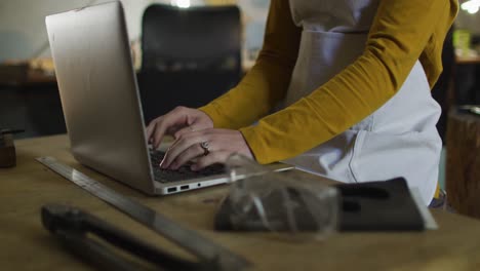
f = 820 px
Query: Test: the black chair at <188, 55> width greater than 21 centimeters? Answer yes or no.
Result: Yes
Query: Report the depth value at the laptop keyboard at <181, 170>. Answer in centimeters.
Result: I'd estimate 136.2 centimeters.
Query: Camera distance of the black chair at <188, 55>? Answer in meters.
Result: The camera is 2.864 meters from the black chair at <188, 55>.
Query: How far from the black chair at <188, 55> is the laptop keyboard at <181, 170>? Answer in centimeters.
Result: It's about 154.2 centimeters.
